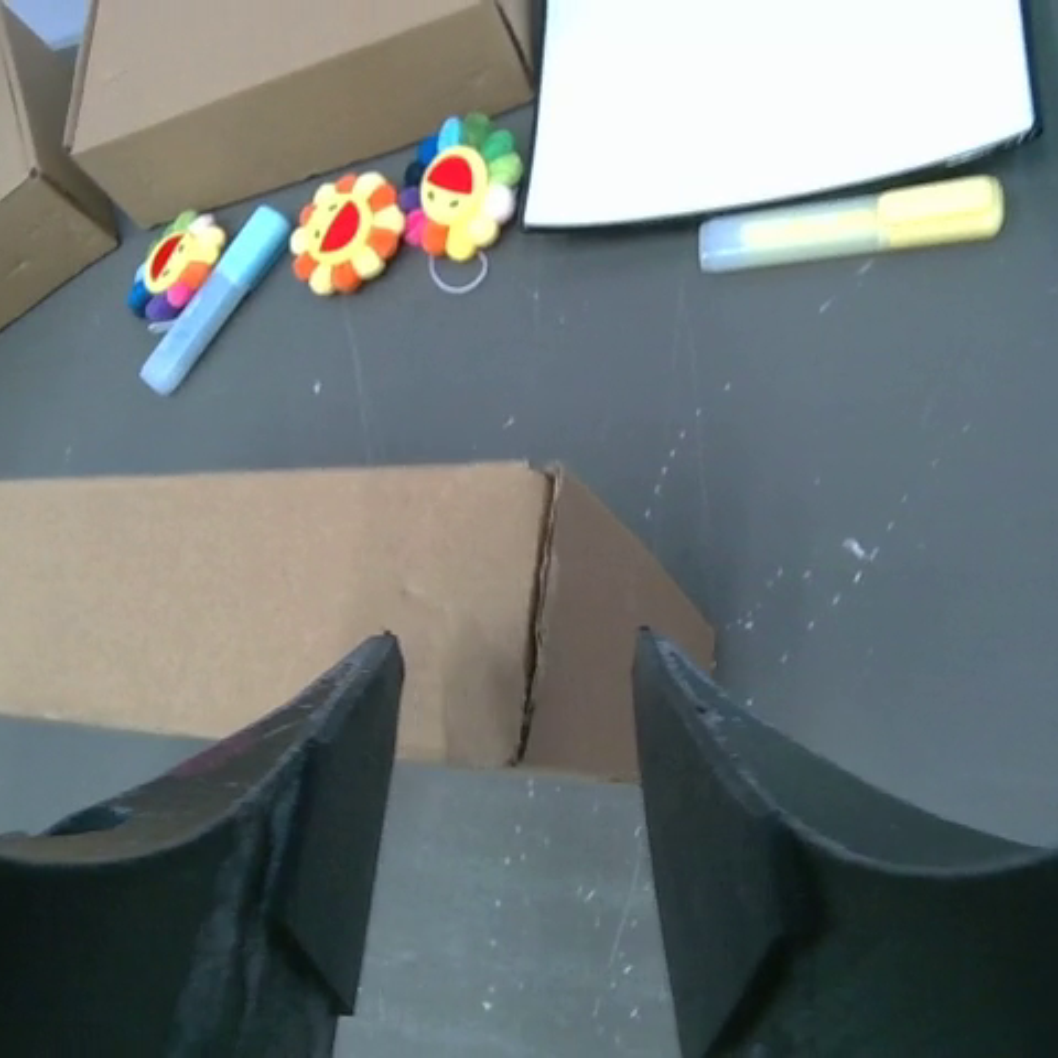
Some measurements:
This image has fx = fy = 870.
(1) When the yellow marker @ <951, 210> is moved to the orange-and-yellow flower toy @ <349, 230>, does it go right or left in the photo?
Solution: left
(2) Which way across the photo must the box @ <208, 104> be dragged so that it reaches the yellow marker @ <951, 210>? Answer right or left.
Solution: right
(3) Does the width of the orange-and-yellow flower toy exceed 3.5 centimetres? True or false?
Solution: true
